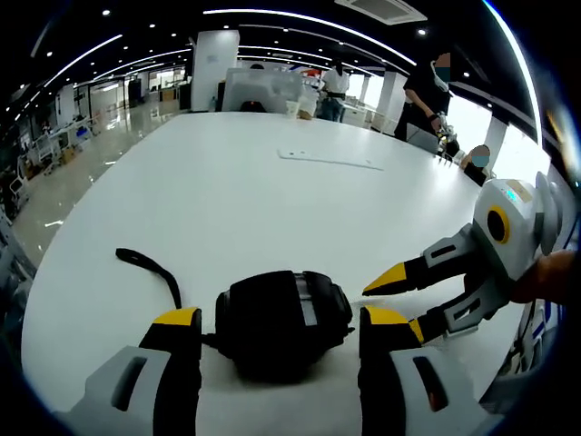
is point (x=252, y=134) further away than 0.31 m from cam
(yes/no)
Yes.
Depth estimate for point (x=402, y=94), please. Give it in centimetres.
419.5 cm.
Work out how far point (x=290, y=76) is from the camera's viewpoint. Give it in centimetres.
86.4 cm.
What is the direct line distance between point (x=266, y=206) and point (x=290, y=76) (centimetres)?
98.0 cm.
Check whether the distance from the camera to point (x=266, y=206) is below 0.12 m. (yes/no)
No.
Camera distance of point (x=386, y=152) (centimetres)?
70.6 cm.
